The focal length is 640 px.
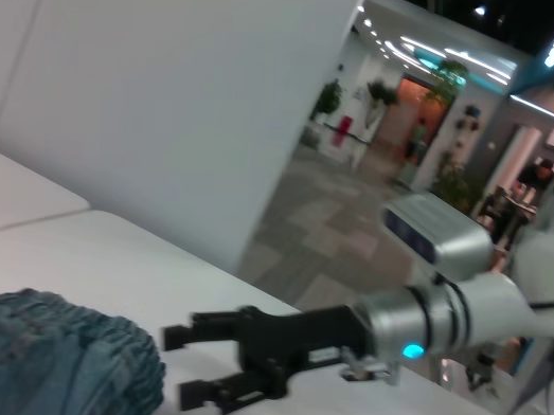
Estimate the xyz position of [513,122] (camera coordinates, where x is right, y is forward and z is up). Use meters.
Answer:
(1.703, 4.712, 0.615)

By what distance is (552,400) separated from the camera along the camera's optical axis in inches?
85.24

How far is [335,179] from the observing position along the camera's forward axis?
5063 mm

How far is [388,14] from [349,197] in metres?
1.435

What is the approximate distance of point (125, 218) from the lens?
89.2 centimetres

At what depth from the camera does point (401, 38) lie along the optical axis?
197.65 inches

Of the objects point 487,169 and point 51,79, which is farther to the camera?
point 487,169

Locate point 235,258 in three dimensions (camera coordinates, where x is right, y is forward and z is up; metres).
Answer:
(-0.056, 0.866, -0.069)

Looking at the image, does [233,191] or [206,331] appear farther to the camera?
[233,191]

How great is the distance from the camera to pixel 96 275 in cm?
66.7

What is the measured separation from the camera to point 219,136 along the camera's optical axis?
2.772 ft

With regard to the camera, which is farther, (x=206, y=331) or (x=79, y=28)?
(x=79, y=28)

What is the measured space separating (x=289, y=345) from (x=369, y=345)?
5.7 centimetres

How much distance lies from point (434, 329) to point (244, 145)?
0.442m

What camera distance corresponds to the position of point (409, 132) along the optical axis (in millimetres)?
4897

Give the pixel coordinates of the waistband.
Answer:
(141, 368)

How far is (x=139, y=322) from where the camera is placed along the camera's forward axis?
61.2cm

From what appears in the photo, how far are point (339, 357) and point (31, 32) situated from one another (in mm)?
653
